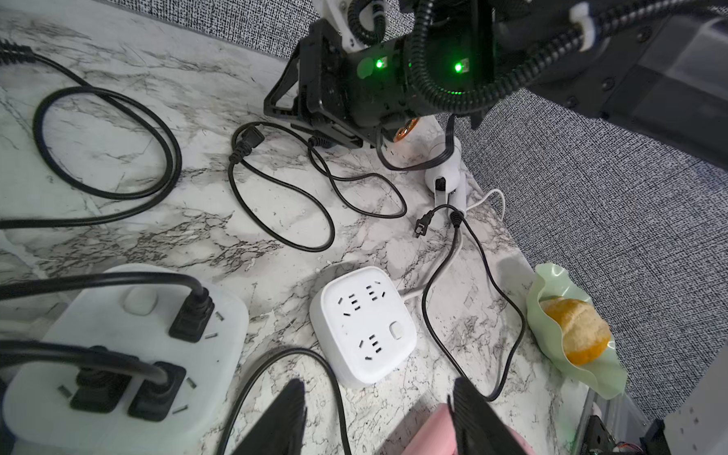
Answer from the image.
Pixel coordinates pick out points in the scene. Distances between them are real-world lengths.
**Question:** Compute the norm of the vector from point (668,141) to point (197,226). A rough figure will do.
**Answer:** Around 14 inches

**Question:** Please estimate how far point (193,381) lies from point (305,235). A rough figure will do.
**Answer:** Around 6 inches

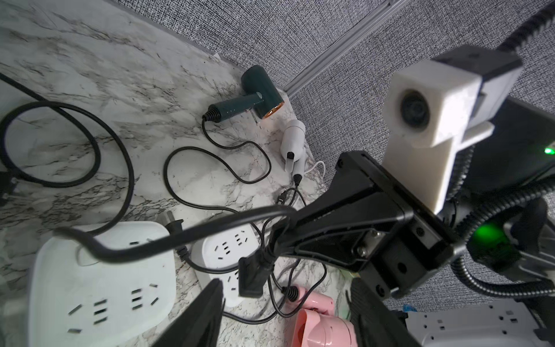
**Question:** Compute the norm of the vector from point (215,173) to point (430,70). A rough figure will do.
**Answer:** Around 12 inches

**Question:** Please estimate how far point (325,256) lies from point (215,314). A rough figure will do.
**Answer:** Around 3 inches

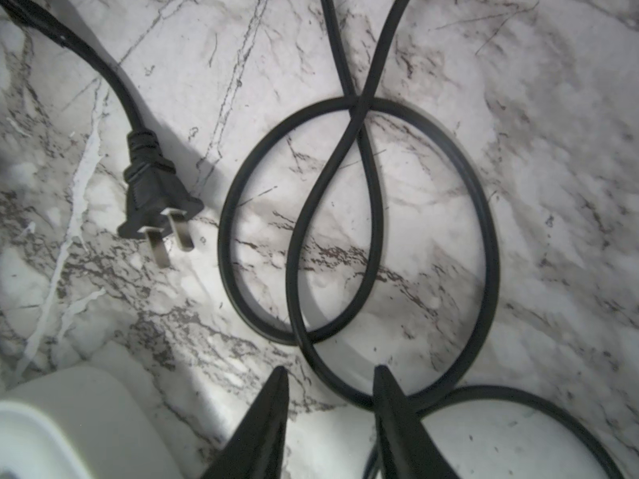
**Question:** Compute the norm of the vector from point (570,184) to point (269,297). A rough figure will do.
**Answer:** Around 5 inches

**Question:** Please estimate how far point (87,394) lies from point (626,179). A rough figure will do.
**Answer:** Around 9 inches

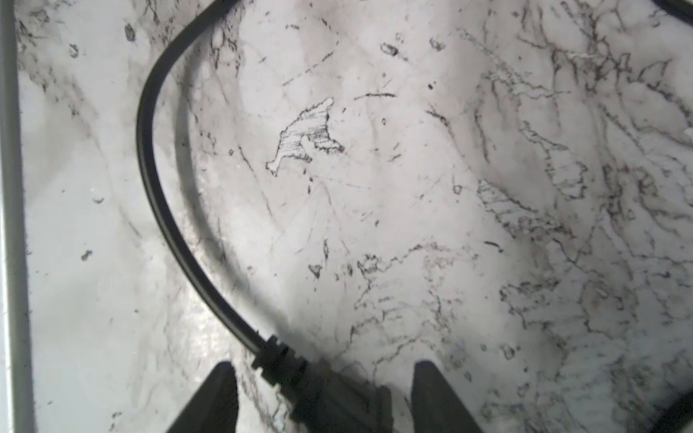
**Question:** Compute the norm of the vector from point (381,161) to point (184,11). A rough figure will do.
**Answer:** Around 4 inches

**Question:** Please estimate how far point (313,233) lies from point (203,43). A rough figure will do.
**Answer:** Around 3 inches

